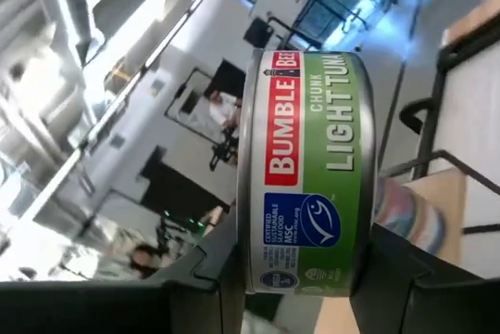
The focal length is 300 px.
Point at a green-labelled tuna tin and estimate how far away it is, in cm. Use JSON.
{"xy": [302, 176], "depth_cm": 7.2}
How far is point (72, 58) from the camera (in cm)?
271.2
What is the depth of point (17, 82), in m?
2.451
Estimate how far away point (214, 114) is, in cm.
364.5
